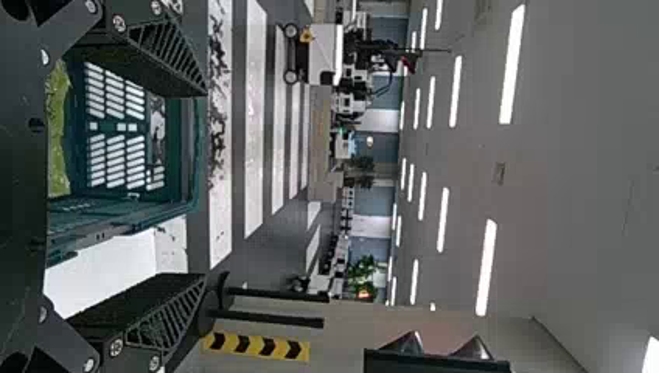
i need the depth for pixel (269, 282)

4.30 m

i need the depth for pixel (509, 229)

3.58 m

i need the depth for pixel (134, 188)

0.42 m

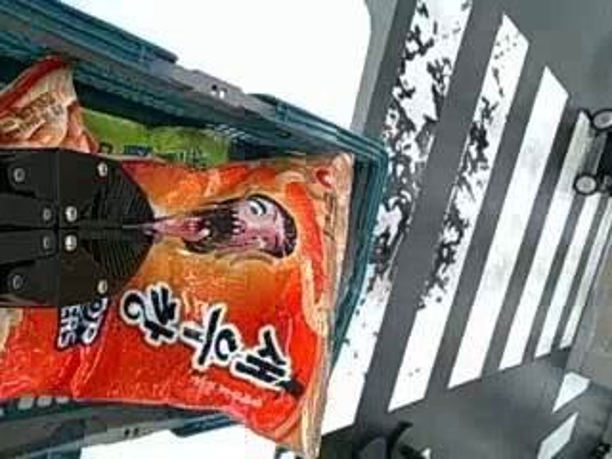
i need the depth for pixel (134, 102)

0.30 m

i need the depth for pixel (43, 251)

0.15 m

i need the depth for pixel (142, 391)

0.23 m

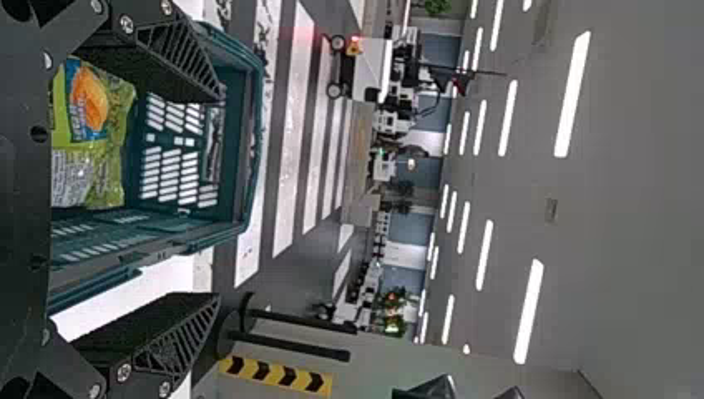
i need the depth for pixel (538, 180)

4.33 m

i need the depth for pixel (626, 133)

2.71 m

i need the depth for pixel (115, 270)

0.25 m

